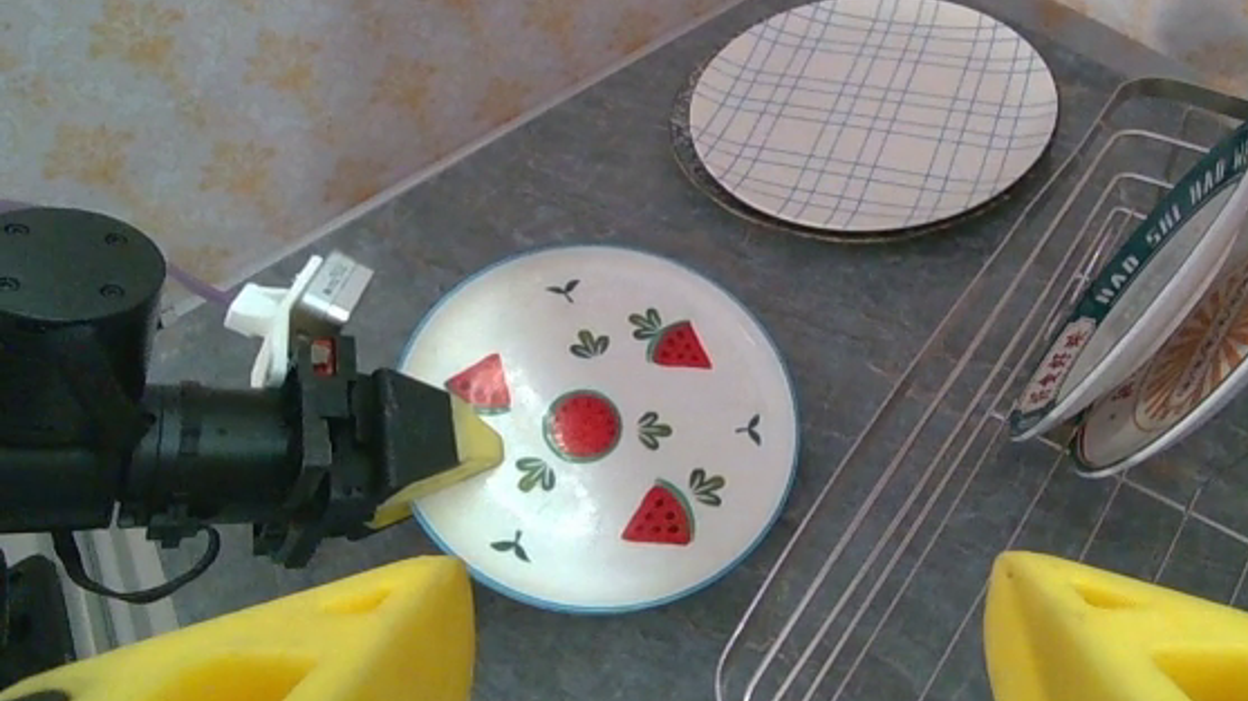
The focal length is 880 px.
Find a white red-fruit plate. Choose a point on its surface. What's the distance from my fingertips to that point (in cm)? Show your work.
Where the fingertips would meet: pixel (729, 595), depth: about 9.3 cm
White red-fruit plate: pixel (635, 390), depth: about 47.4 cm
Ahead = object depth - fingertip depth = 47.4 - 9.3 = 38.1 cm
Right of the fingertips: about -5.0 cm
Down from the fingertips: about 3.2 cm
Total distance = sqrt(ahead^2 + right^2 + down^2) = sqrt(38.1^2 + (-5.0)^2 + 3.2^2) = 38.6 cm
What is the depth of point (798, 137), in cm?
60.9
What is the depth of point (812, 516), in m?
0.45
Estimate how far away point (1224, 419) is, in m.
0.46
